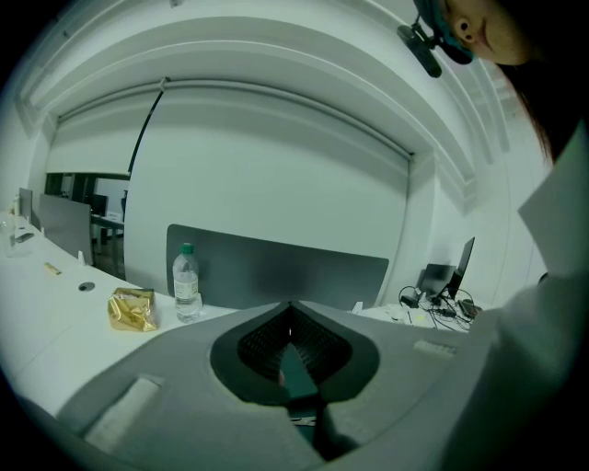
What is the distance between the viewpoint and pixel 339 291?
48.3cm

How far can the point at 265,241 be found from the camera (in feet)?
1.300

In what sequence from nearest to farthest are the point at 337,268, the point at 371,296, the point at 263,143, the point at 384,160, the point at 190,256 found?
the point at 190,256, the point at 337,268, the point at 371,296, the point at 263,143, the point at 384,160

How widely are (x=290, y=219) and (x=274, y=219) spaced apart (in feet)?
0.253

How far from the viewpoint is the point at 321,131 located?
2.176ft

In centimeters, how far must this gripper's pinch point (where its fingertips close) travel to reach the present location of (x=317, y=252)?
33.6

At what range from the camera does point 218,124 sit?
0.545m

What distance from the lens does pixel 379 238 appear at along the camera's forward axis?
825mm

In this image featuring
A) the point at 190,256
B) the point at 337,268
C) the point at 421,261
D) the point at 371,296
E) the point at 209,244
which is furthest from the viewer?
the point at 421,261

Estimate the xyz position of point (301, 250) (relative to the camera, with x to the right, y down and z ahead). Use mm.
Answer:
(27, 52, 425)

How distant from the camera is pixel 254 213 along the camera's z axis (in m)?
0.640

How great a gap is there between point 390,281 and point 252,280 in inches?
39.16

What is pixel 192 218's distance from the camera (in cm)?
57.5

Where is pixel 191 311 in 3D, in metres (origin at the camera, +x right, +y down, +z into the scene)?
(-0.281, 0.217, 0.309)

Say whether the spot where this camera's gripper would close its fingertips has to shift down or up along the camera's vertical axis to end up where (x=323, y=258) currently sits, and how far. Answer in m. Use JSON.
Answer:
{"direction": "down", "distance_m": 0.029}

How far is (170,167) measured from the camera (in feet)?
1.698

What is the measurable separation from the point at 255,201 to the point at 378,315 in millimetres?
771

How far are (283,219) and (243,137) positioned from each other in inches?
18.11

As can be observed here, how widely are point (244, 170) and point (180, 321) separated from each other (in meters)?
0.640

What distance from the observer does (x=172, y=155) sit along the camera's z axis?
51.1 centimetres

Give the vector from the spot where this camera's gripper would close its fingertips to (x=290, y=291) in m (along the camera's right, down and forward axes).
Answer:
(-0.015, 0.136, 0.329)

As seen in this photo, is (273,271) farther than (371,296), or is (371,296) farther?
(371,296)

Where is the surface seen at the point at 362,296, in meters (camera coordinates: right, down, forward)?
(0.292, 0.264, 0.518)

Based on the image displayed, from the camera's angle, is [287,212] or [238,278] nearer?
[238,278]

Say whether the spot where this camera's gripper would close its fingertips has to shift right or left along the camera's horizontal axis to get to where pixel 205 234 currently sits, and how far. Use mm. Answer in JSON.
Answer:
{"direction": "left", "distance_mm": 253}

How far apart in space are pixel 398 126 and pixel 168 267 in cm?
134.4

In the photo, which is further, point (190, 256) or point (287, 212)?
point (287, 212)
